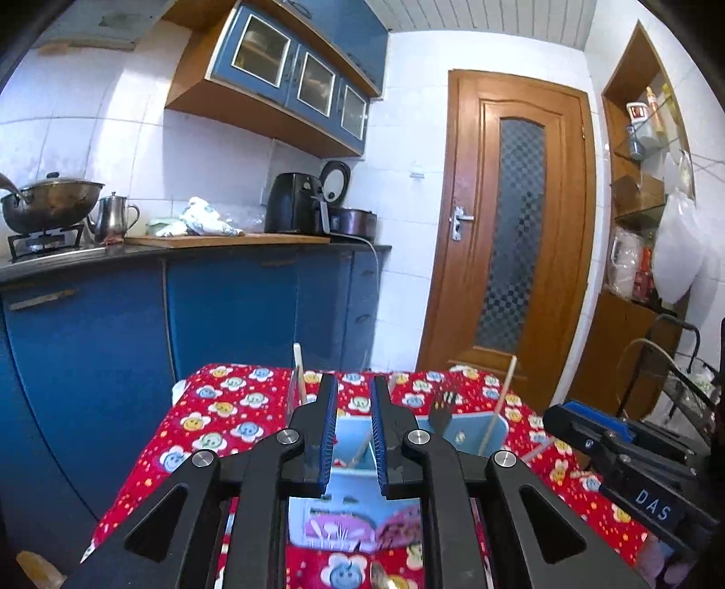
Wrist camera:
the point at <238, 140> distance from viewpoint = 1035 mm.
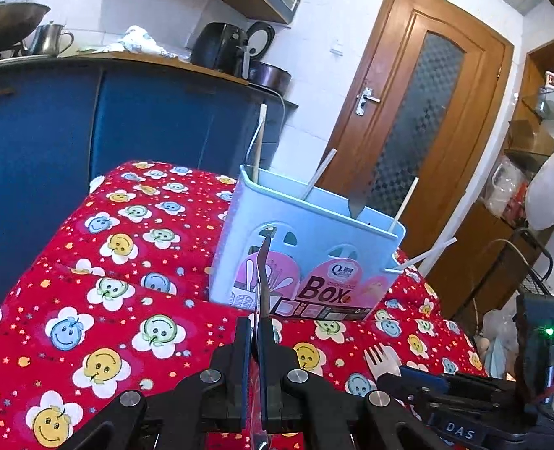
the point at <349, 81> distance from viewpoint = 1322 mm.
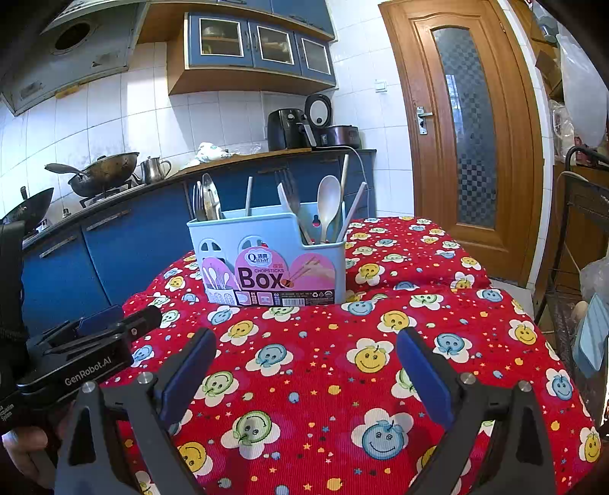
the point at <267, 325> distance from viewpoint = 239 mm.
